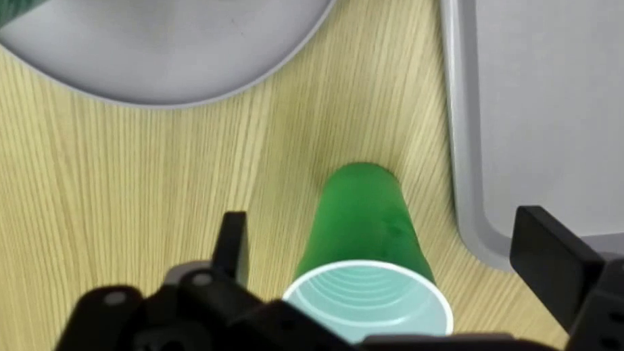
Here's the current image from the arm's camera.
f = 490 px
Q: Estimate the camera's range to the point at (474, 20). Reply in plain English.
A: Roughly 28.7 cm from the viewpoint.
Q: What is the distance between the camera and the point at (364, 249)? Reply in plain English.
A: Looks like 25.3 cm.
Q: How far does the point at (456, 240) lie from the point of view of this shot? Reply in plain English.
A: About 38.2 cm.
Q: Where along the depth axis is the point at (332, 288), counting from the camera? Reply in plain English.
A: It's roughly 32.0 cm from the lens.
Q: I'd like the distance from the camera to the point at (490, 13). Reply in plain English.
A: The point at (490, 13) sits about 28.6 cm away.
Q: What's the 3D distance the point at (490, 13) to the point at (470, 176)? Reply in plain English.
A: It comes to 10.3 cm.
